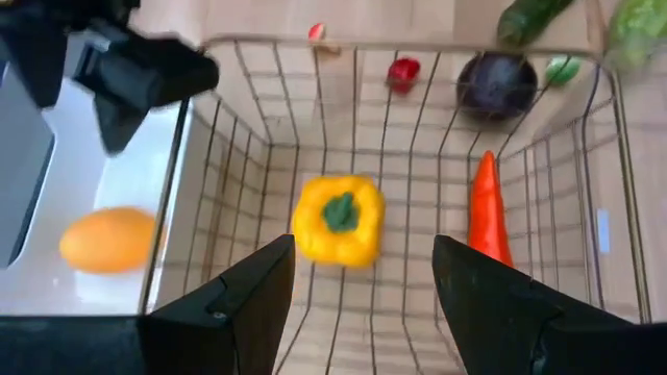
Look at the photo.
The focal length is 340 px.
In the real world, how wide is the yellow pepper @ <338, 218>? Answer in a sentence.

The width of the yellow pepper @ <338, 218> is 2.5 inches.

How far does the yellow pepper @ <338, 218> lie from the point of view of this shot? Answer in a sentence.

The yellow pepper @ <338, 218> has a depth from the camera of 9.7 inches.

